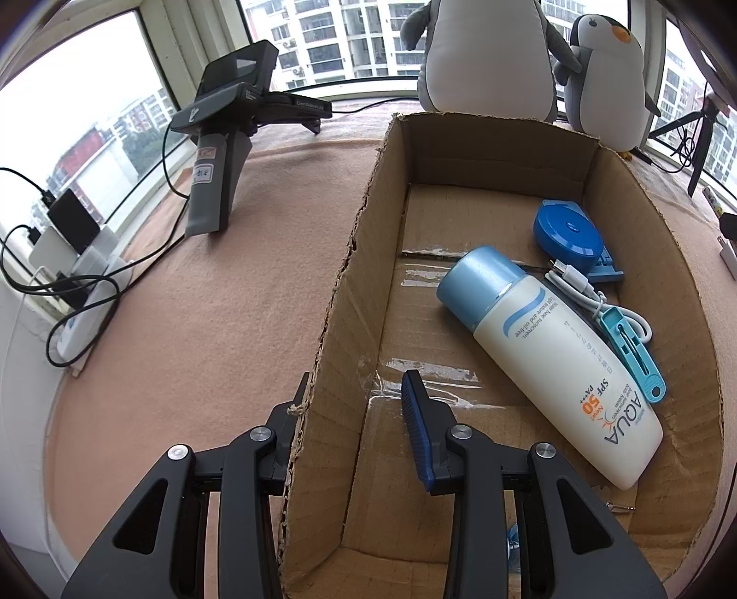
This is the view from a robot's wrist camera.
| pixel (318, 130) distance from viewpoint | 12 inches. |
| pixel (339, 325) camera distance | 4 inches. |
| camera depth of pixel (203, 135) | 7 inches. |
| nearer of pixel (359, 152) and pixel (315, 425) | Pixel (315, 425). |
